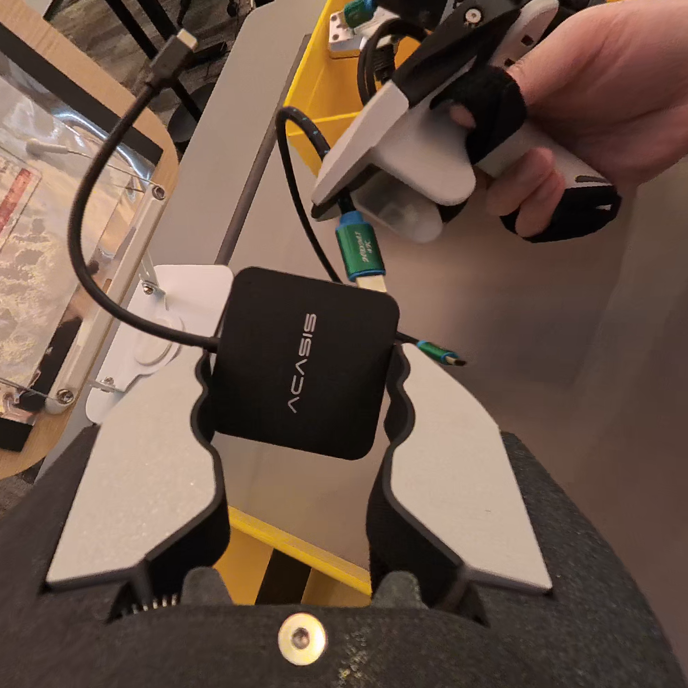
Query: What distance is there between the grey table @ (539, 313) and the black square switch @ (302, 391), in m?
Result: Roughly 0.260 metres
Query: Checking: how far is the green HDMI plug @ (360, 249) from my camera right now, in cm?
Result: Roughly 17.7 centimetres
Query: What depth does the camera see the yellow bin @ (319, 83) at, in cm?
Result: Roughly 41.7 centimetres
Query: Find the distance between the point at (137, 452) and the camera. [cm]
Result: Roughly 7.6 centimetres
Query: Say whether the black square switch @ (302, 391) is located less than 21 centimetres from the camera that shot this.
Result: Yep
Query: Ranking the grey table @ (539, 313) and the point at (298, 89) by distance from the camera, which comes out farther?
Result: The point at (298, 89)
